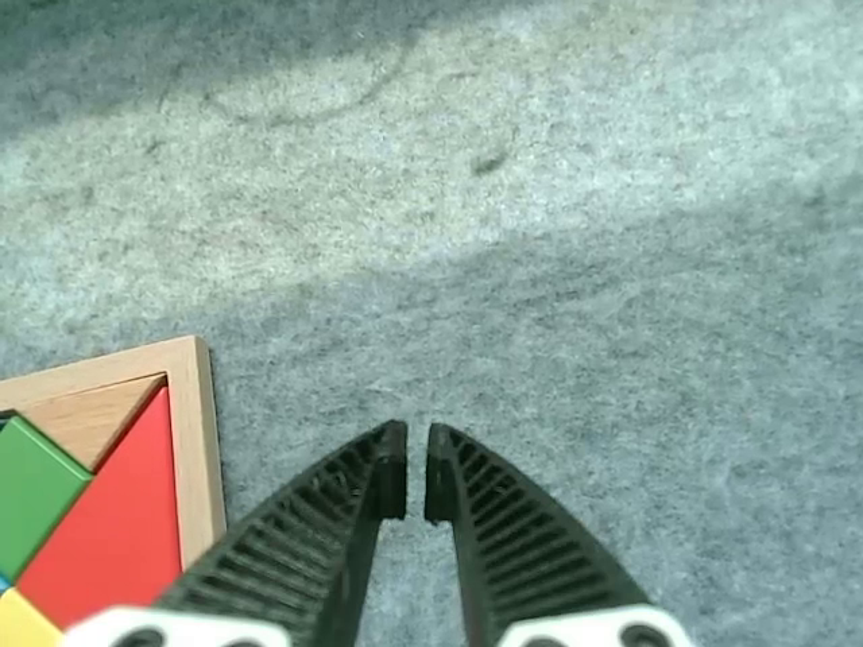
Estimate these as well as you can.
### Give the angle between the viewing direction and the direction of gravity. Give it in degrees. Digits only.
19

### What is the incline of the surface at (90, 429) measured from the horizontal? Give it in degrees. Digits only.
2

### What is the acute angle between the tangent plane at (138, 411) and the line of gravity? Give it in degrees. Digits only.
87

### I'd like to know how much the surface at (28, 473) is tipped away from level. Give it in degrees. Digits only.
1

